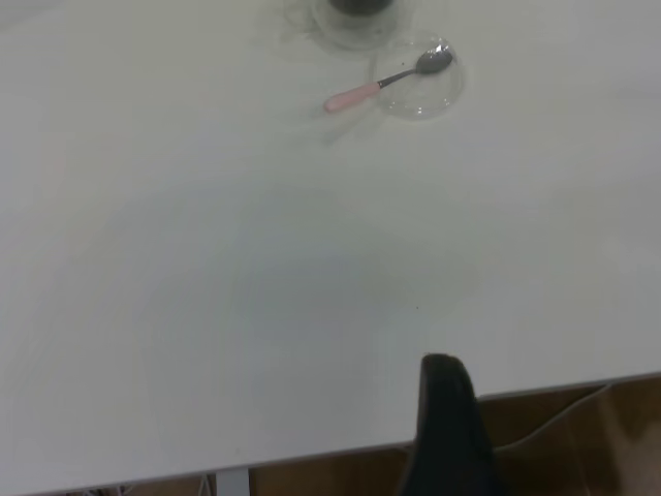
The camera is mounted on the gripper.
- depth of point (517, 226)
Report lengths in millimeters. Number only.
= 522
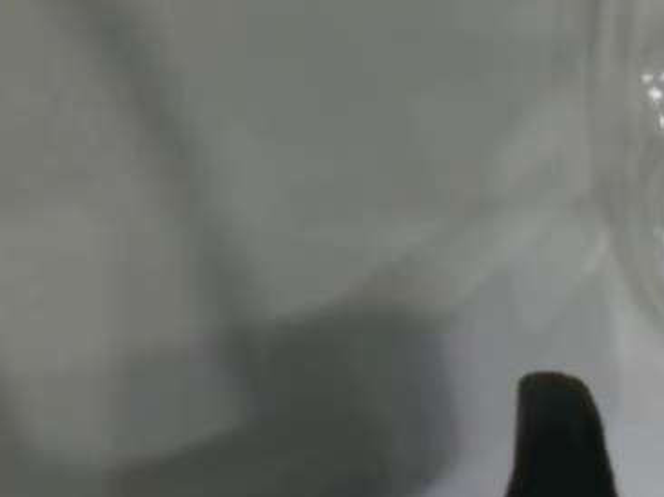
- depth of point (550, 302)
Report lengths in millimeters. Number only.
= 157
